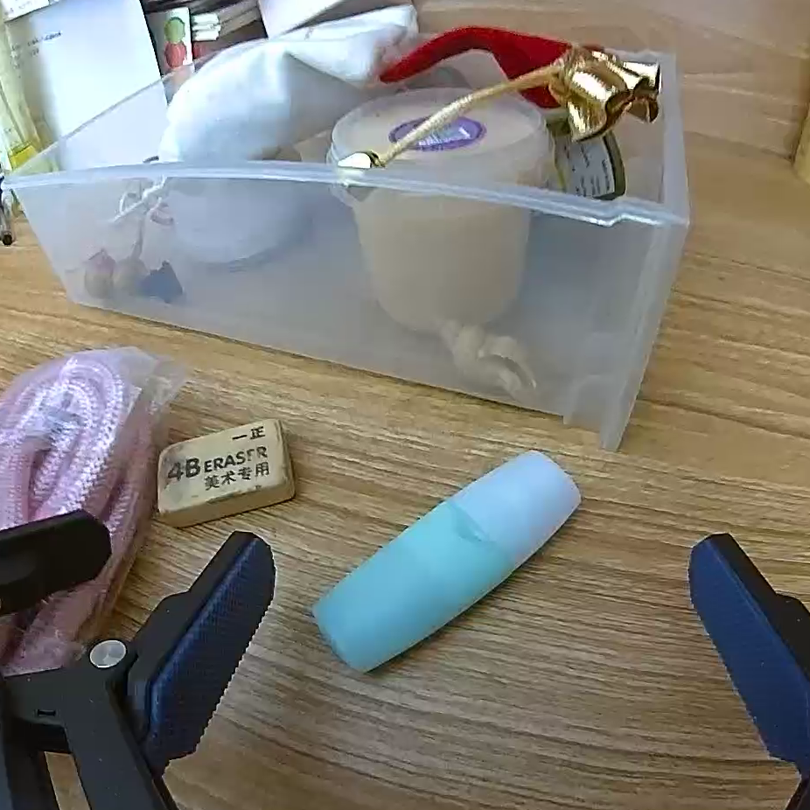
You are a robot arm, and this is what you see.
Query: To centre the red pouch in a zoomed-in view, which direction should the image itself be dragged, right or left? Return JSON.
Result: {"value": "left"}
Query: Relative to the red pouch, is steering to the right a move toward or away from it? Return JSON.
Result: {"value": "toward"}
